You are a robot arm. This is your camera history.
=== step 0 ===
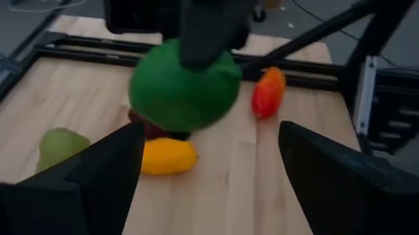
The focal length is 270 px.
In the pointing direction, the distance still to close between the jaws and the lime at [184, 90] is 0.024 metres.
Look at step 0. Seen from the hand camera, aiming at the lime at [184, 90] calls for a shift up.
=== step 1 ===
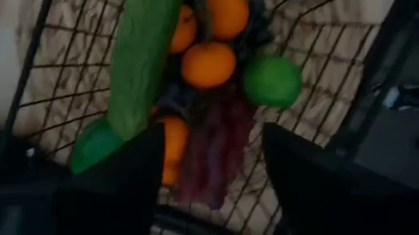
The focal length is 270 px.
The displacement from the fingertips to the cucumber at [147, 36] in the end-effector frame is 0.040 metres to the left, 0.028 metres up and 0.079 metres forward.
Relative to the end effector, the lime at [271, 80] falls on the right.
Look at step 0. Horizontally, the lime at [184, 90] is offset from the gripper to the left.
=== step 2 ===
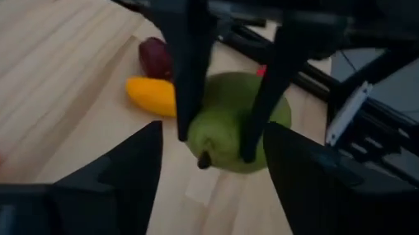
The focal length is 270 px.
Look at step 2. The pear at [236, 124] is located 0.042 metres from the end effector's fingertips.
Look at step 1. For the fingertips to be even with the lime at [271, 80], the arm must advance 0.119 metres.
